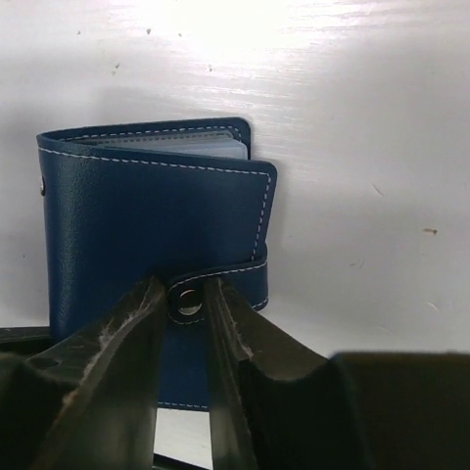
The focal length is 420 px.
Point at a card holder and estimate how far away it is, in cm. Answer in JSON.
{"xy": [159, 191], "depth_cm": 13.8}
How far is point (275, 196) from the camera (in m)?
0.156
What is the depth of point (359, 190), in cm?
14.6
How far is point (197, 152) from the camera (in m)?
0.147
